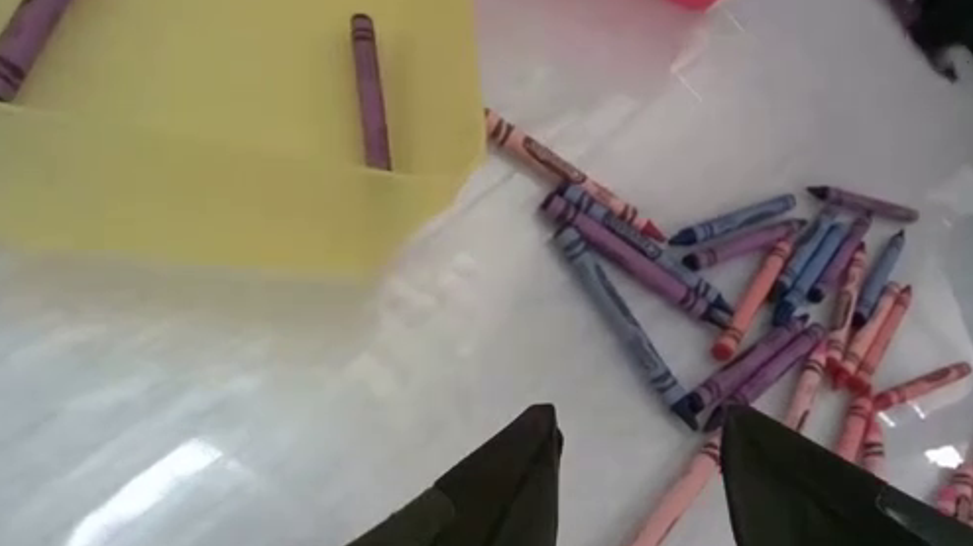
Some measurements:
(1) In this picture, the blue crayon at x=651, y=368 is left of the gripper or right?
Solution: right
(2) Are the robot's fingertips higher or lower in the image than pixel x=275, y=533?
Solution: higher
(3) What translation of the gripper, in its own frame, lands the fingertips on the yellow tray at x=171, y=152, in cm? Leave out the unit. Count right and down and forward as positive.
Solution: -9.2, -4.5, 3.4
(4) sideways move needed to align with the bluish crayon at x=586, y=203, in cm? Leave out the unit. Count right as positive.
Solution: -0.8
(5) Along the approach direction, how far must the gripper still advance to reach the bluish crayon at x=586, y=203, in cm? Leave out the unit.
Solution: 16.1
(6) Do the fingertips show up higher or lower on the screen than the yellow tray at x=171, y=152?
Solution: lower
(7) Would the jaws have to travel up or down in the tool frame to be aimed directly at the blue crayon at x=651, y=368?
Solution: down
